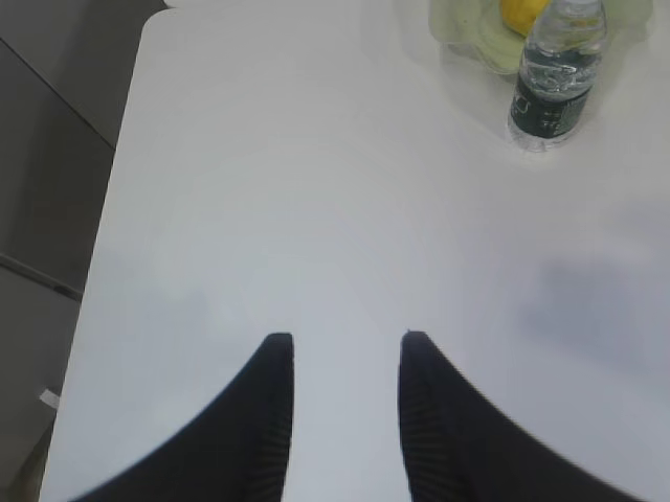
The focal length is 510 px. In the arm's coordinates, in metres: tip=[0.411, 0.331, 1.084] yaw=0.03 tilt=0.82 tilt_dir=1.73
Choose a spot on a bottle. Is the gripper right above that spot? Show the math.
Bottle: at (566, 41)
Going straight down, the gripper lands at: (397, 445)
Error right in the image ≈ 0.140 m
Error up in the image ≈ 0.268 m
Image right, in the arm's axes = (cos(yaw), sin(yaw)) = (cos(0.03), sin(0.03)) = (1.000, 0.030)
Image up, in the arm's axes = (-sin(yaw), cos(yaw)) = (-0.030, 1.000)
Move = error right × image right + error up × image up = 0.140 × (1.000, 0.030) + 0.268 × (-0.030, 1.000) = (0.132, 0.272) m
Target = tip + move = (0.411, 0.331) + (0.132, 0.272) = (0.543, 0.603) m
Distance to move = √(0.132² + 0.272²) = 0.302 m
Lined up (within 0.02 m)? 0.302 ≥ 0.02, so no
